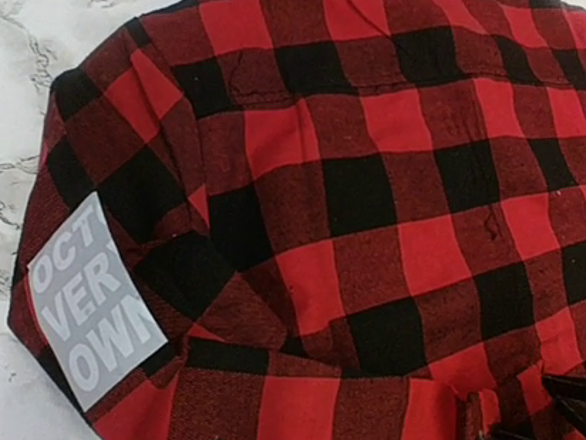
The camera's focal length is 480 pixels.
The camera depth at the spot at pixel (313, 118) is 249 mm.
Looking through the camera, the spot at pixel (357, 224) is about 250 mm away.
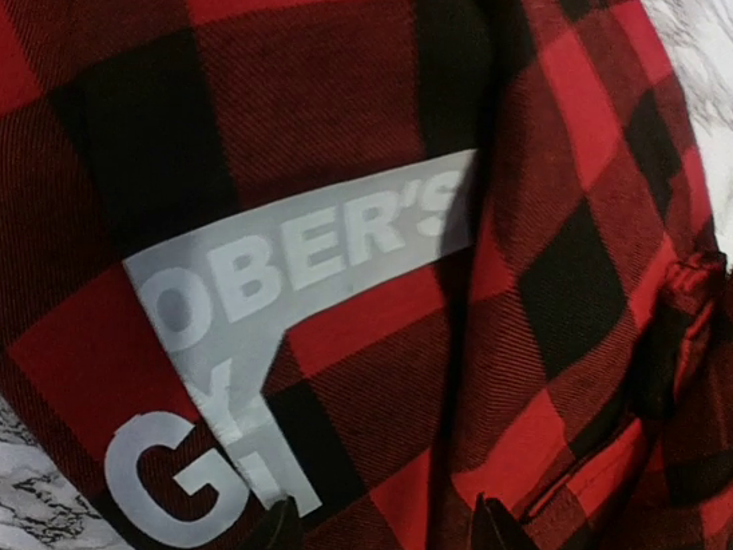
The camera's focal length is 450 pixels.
The camera depth at the spot at pixel (171, 204) is 75 mm.
Looking through the camera, the spot at pixel (565, 446) is about 129 mm away.
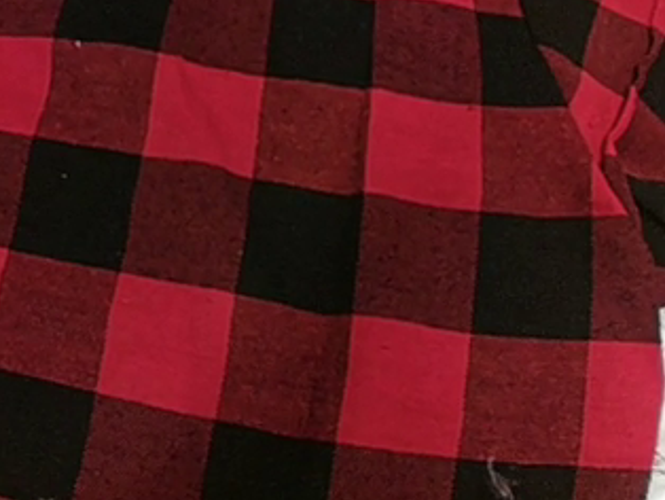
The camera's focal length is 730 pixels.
The camera depth at the spot at pixel (191, 371) is 220 mm.
Looking through the camera, the spot at pixel (604, 471) is about 214 mm away.
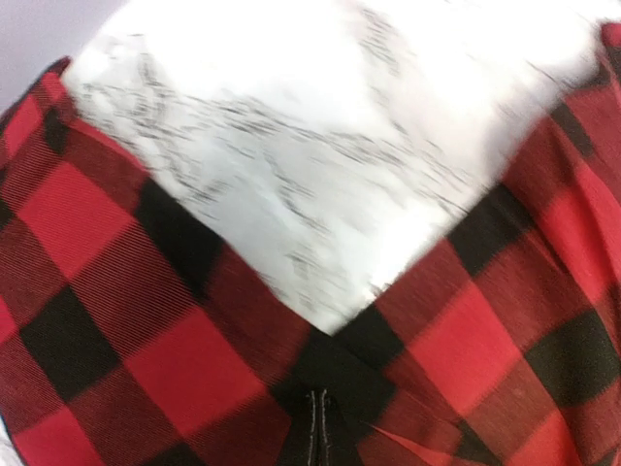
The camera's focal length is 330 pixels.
The camera depth at the spot at pixel (527, 155) is 98 mm.
Looking through the camera, the spot at pixel (509, 131) is about 122 mm away.
